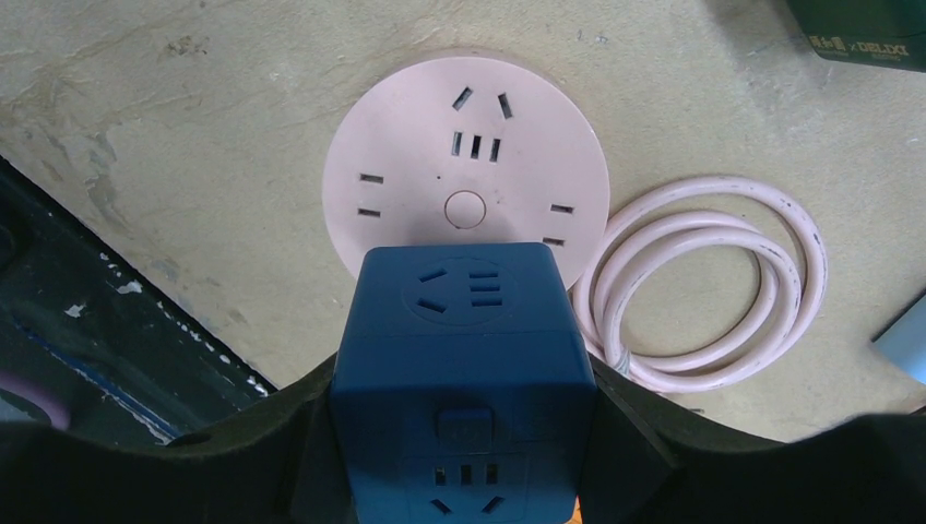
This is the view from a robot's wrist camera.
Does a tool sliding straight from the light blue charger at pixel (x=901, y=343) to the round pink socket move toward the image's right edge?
no

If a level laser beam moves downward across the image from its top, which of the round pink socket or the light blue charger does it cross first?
the round pink socket

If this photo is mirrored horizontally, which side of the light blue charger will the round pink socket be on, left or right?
right

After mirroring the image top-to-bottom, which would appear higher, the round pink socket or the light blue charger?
the light blue charger

